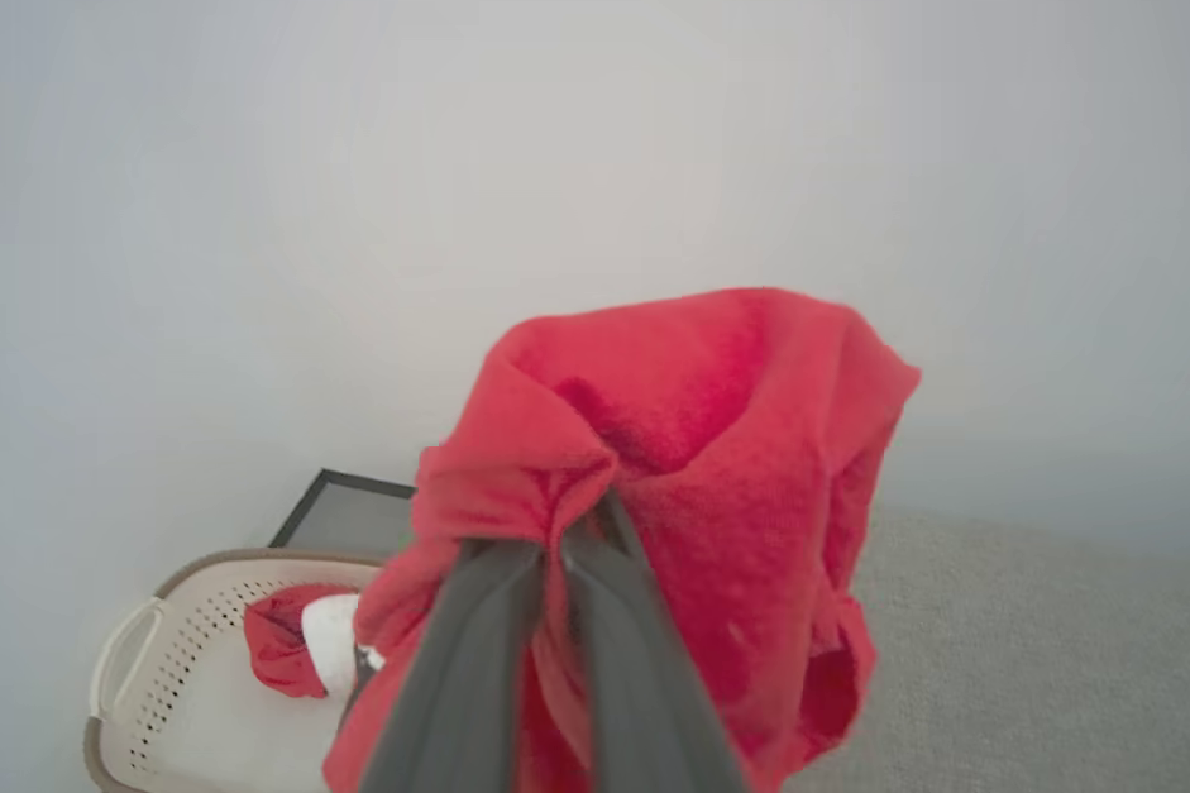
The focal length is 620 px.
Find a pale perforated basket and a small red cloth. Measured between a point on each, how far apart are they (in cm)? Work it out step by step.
Pale perforated basket: pixel (202, 744), depth ≈ 60.0 cm
Small red cloth: pixel (282, 662), depth ≈ 60.5 cm
Offset in the image plane ≈ 11.4 cm
Depth offset = 60.5 - 60.0 = 0.5 cm
Distance = sqrt(offset in the image plane^2 + depth offset^2) = sqrt(11.4^2 + 0.5^2) = 11.4 cm
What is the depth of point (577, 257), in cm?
51.4
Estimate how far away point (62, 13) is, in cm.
46.4
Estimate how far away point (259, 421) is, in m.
0.749
